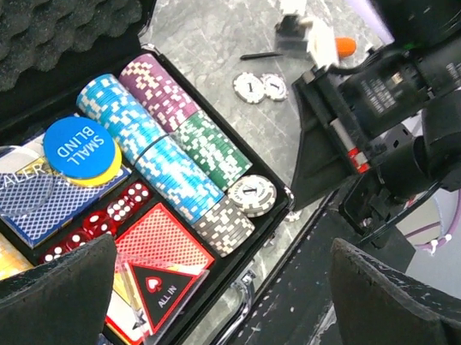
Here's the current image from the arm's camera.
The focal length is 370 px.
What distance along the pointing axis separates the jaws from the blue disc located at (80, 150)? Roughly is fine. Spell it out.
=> twelve centimetres
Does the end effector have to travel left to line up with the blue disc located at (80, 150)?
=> yes
